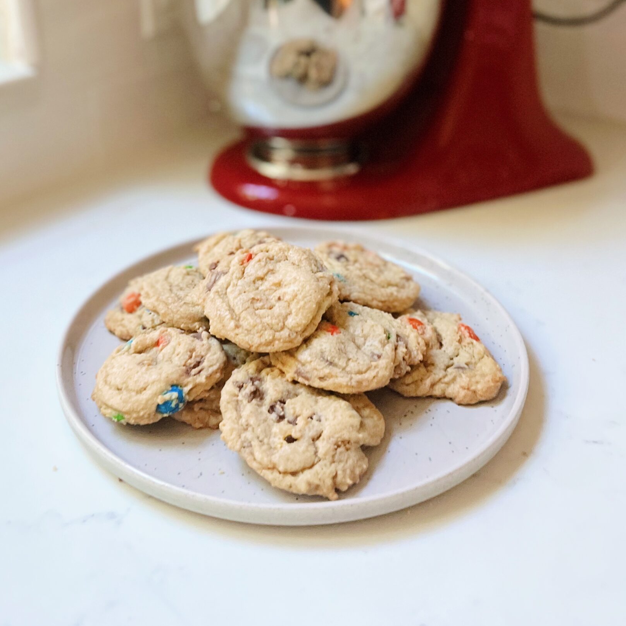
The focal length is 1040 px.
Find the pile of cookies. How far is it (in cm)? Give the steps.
Position in the image: (286, 354)
Opposite edges: (119, 348), (497, 366)
Size in the image = √((497 − 119)² + (366 − 348)²) = 378 px
True size ≈ 18.4 cm
Distance = focal length × true size / size in the image = 1040 × 18.4 / 378 = 50.6 cm
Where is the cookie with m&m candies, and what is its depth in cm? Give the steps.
Position in the image: (157, 375)
Opposite edges: (96, 402), (221, 346)
Size in the image = √((221 − 96)² + (402 − 346)²) = 137 px
True size ≈ 6.6 cm
Distance = focal length × true size / size in the image = 1040 × 6.6 / 137 = 50.1 cm
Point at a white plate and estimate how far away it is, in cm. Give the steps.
Position in the image: (232, 483)
Opposite edges: (73, 428), (522, 400)
Size in the image = √((522 − 73)² + (428 − 400)²) = 450 px
True size ≈ 21.2 cm
Distance = focal length × true size / size in the image = 1040 × 21.2 / 450 = 49.0 cm
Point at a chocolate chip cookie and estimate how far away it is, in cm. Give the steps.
Position in the image: (295, 430)
Opposite edges: (222, 394), (367, 465)
Size in the image = √((367 − 222)² + (465 − 394)²) = 161 px
True size ≈ 7.3 cm
Distance = focal length × true size / size in the image = 1040 × 7.3 / 161 = 47.2 cm
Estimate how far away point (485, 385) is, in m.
0.509
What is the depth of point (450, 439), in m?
0.491
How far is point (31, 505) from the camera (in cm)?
47.3
